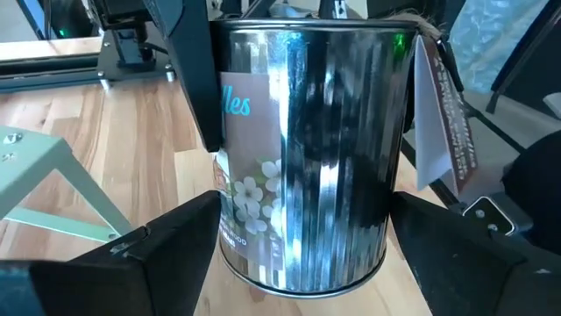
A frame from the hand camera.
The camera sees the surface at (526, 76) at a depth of 193 cm.
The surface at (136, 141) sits 40 cm from the camera.
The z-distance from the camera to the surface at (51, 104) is 44 cm.
